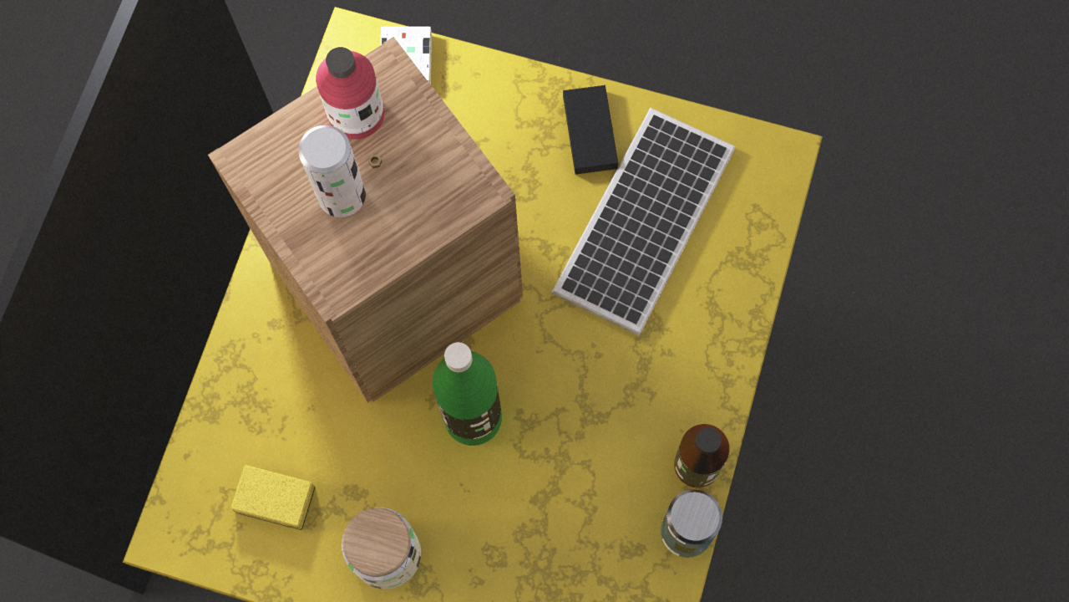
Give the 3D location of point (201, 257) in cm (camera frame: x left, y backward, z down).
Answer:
(55.4, -244.1, -7.2)

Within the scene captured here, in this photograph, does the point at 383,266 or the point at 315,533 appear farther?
the point at 315,533

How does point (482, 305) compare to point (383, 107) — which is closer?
point (383, 107)

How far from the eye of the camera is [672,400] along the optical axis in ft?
6.301

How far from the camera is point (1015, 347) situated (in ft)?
9.015

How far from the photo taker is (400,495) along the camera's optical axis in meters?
1.889

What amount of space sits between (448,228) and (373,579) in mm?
452

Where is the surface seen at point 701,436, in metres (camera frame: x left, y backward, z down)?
(-0.199, -1.752, 0.161)

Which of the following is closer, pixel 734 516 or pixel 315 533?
pixel 315 533

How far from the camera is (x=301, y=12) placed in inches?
117.52

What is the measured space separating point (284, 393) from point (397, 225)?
42.2cm

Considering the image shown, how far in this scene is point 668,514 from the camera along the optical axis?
1756 mm

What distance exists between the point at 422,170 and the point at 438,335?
0.301 metres

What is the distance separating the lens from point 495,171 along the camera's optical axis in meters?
1.627

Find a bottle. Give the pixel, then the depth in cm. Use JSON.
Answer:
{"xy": [701, 456], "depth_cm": 176.7}

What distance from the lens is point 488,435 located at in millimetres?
1881

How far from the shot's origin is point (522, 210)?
2.005 meters

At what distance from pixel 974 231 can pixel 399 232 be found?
5.144 feet
